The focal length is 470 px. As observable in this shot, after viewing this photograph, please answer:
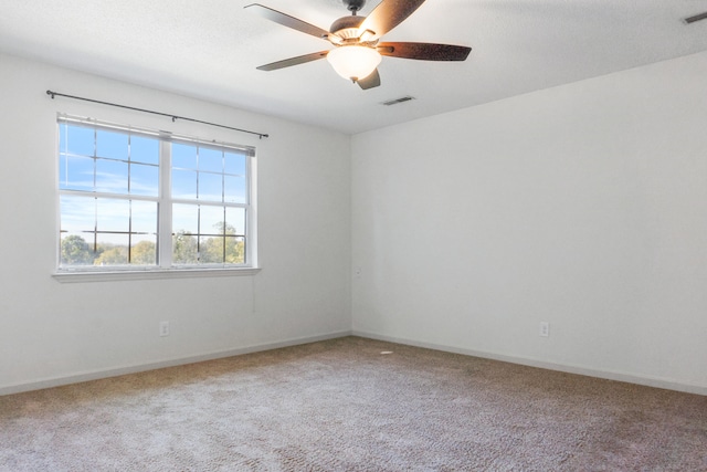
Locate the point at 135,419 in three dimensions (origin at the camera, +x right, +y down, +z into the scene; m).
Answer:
(-1.32, 1.11, 2.81)

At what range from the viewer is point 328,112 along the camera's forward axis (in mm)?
4777

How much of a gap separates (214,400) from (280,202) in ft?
7.78

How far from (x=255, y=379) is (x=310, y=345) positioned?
138 cm

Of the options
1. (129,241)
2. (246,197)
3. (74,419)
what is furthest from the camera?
(246,197)

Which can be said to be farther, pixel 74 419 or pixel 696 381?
pixel 696 381

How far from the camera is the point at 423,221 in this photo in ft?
16.4

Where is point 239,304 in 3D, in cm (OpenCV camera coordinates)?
(-114, 68, 465)

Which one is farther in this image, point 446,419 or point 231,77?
point 231,77

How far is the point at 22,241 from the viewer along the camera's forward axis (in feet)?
11.1

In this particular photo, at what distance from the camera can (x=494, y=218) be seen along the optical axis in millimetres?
4434

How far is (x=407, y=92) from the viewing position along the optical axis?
4.19 m

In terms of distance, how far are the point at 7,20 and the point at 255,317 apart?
310cm

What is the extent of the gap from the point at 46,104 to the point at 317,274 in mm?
3010

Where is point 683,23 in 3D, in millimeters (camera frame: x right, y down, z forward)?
(2042, -1313, 2885)

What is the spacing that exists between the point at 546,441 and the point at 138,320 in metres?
3.23

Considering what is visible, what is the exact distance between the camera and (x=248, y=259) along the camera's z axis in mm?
4828

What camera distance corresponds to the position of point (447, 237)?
15.7 ft

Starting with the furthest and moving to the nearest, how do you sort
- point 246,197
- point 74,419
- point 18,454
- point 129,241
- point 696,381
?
point 246,197, point 129,241, point 696,381, point 74,419, point 18,454

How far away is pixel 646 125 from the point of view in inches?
140

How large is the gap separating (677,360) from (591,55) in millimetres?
2304

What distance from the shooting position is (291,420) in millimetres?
2803

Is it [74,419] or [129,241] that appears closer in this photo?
[74,419]
